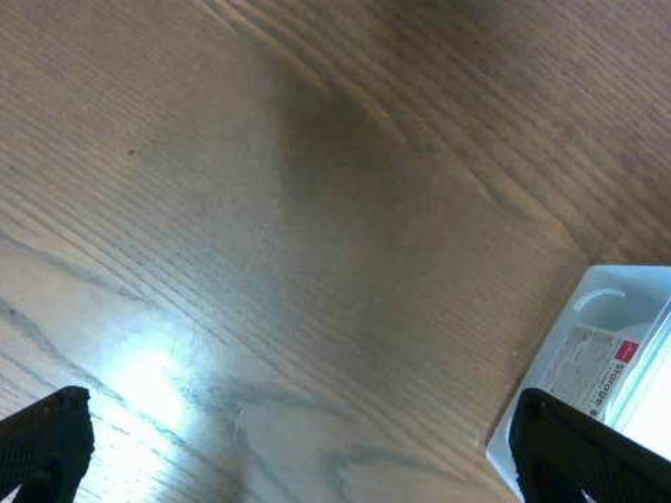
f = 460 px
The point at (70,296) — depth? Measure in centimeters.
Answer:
about 28.3 centimeters
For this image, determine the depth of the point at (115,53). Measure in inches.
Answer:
about 11.0 inches
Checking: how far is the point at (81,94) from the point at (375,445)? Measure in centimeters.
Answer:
about 30.9 centimeters
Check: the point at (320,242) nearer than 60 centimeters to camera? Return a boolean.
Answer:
true
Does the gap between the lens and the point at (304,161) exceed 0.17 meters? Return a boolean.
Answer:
true
